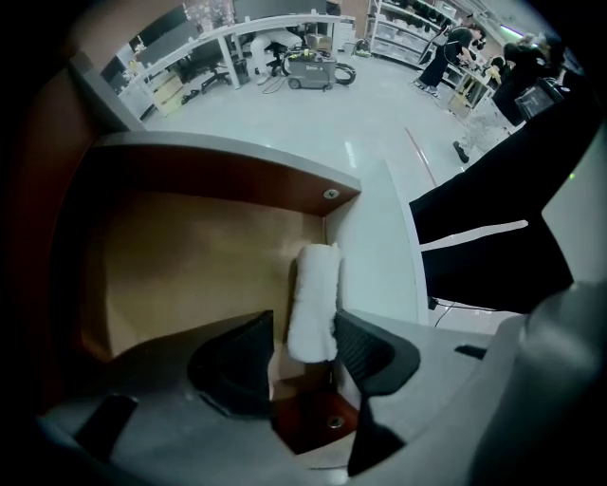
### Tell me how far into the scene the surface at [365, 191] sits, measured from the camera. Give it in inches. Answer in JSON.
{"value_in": 4.2}

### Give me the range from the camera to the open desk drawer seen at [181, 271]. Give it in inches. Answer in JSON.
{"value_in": 3.4}

